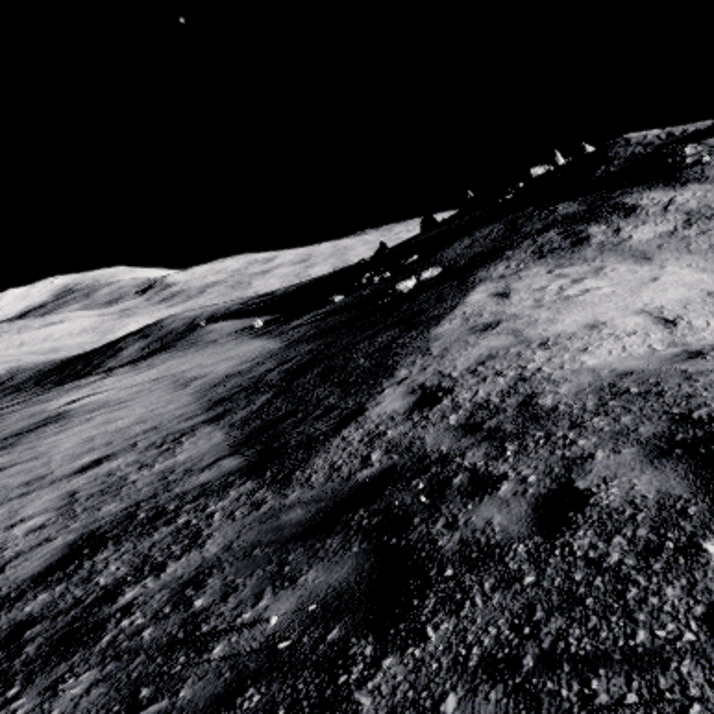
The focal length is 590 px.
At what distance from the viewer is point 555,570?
302 centimetres

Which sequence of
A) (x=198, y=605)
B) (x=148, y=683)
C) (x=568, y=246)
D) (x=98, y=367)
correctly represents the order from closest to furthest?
(x=148, y=683)
(x=198, y=605)
(x=568, y=246)
(x=98, y=367)

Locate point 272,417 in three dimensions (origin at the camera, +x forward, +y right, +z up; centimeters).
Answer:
(956, -129, -95)

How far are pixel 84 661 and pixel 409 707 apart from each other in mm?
2486

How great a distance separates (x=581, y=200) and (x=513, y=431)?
23.4 metres

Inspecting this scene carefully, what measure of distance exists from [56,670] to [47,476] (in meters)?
6.95

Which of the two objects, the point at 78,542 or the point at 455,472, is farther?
the point at 78,542

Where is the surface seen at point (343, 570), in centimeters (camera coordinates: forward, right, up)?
(388, -7, -138)

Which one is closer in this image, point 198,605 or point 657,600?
point 657,600

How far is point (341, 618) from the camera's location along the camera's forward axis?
3327 millimetres

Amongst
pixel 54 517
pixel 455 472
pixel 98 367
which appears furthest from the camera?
pixel 98 367

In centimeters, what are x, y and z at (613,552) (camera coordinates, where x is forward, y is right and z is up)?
(299, 135, -102)

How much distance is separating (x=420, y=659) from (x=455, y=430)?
11.5 feet

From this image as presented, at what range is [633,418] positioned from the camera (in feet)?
15.4

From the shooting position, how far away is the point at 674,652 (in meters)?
2.20

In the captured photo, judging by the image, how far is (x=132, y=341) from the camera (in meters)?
77.2

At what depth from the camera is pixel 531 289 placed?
12.7 metres

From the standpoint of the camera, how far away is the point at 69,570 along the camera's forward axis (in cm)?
577

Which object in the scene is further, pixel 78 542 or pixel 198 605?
pixel 78 542

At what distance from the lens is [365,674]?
9.12 ft

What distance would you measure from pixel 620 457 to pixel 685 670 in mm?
2128

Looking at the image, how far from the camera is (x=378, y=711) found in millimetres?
2511

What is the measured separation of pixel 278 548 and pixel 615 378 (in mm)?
3794
